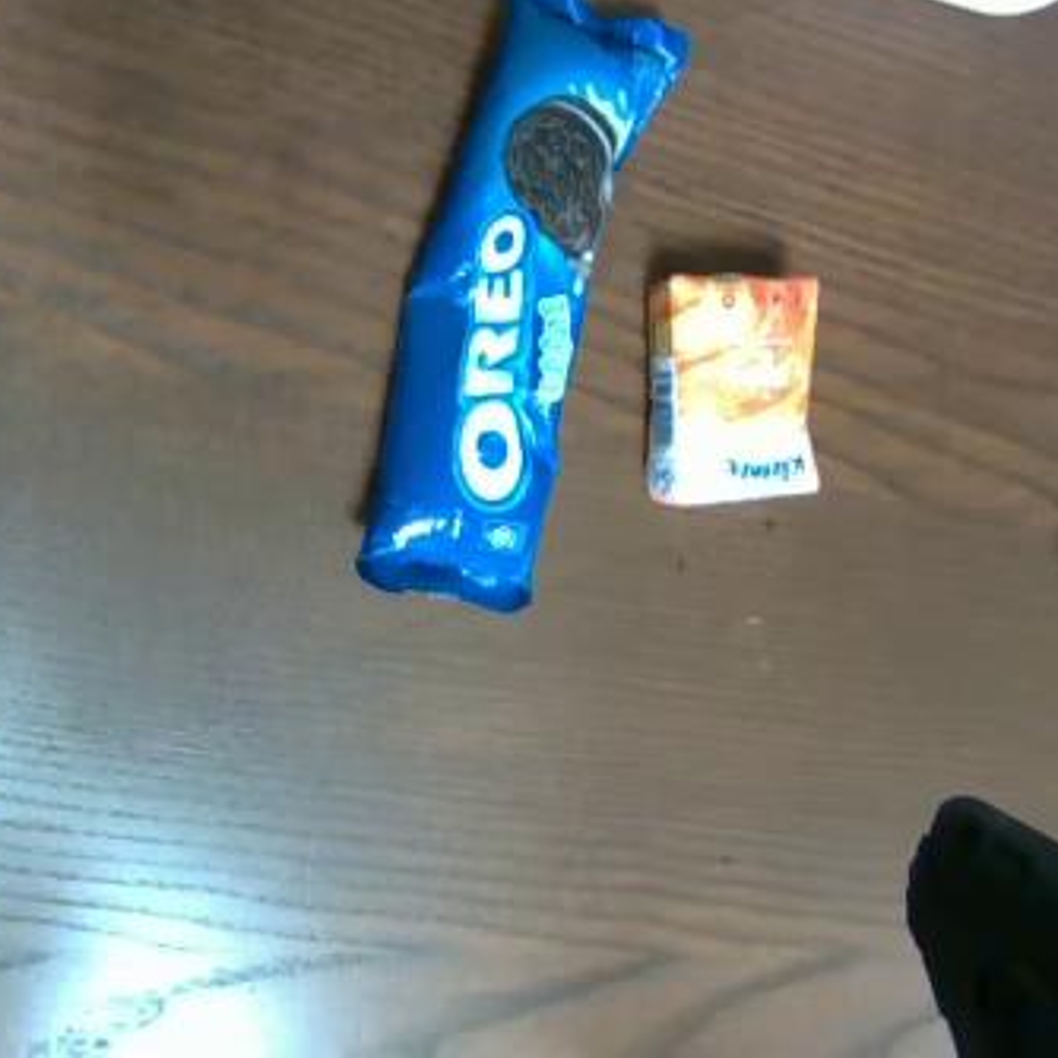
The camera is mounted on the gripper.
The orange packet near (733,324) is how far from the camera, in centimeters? 33.1cm.
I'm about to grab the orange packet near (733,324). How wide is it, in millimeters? 52mm.
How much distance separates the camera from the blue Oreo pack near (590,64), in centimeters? 31.2cm.
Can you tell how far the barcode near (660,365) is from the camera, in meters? 0.338m.
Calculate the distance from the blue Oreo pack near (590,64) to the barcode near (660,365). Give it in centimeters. 9.6cm.
